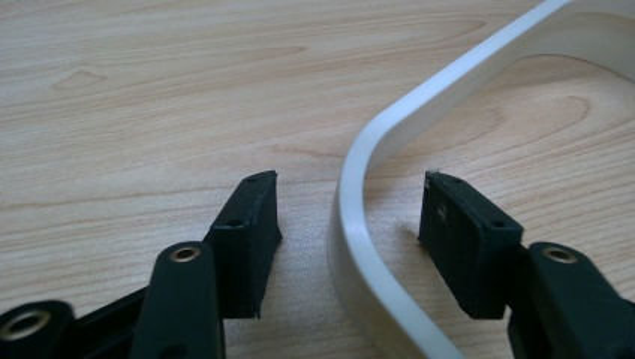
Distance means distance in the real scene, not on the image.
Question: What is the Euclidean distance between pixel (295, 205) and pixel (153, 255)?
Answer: 4.9 cm

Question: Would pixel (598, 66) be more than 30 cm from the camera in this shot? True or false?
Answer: false

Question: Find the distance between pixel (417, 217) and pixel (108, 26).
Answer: 17.5 cm

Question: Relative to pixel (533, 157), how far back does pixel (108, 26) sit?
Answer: 3.5 cm

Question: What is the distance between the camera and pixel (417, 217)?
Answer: 11.4 cm

